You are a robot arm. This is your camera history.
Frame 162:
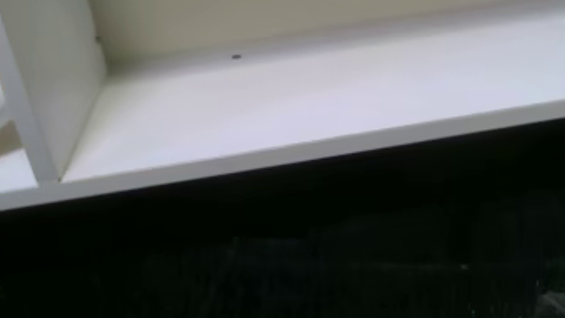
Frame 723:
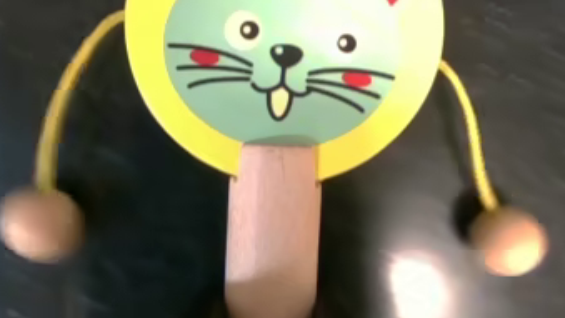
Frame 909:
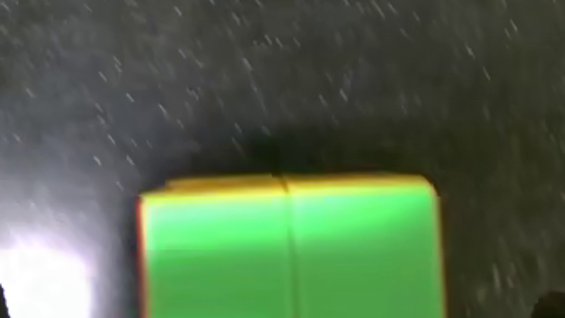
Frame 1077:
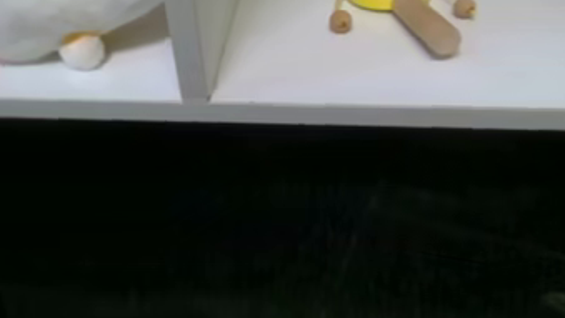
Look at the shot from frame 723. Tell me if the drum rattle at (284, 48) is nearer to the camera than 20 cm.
Yes.
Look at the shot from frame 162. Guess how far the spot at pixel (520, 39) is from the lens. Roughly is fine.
Roughly 40 cm.
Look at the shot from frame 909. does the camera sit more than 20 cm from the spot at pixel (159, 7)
No.
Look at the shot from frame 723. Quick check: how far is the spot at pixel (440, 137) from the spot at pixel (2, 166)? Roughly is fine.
About 8 cm, straight-line.
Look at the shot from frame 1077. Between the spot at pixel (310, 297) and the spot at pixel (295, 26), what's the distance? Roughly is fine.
Somewhere around 14 cm.
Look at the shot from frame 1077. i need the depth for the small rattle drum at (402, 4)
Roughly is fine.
It's roughly 29 cm from the lens.
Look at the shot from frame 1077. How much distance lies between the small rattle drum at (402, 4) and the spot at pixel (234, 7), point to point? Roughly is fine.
Best guess: 9 cm.
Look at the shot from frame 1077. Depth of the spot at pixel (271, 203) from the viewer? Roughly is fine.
Estimated at 31 cm.
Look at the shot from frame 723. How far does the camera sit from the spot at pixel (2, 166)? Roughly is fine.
Close to 10 cm.
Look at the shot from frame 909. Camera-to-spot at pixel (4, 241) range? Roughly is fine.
Somewhere near 14 cm.
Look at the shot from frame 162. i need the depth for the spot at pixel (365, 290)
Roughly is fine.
Depth: 32 cm.
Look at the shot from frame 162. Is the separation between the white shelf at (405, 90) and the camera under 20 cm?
No.
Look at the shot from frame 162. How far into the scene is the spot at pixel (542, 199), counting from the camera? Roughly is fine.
Its depth is about 36 cm.
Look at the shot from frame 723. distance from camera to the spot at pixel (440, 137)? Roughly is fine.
About 10 cm.
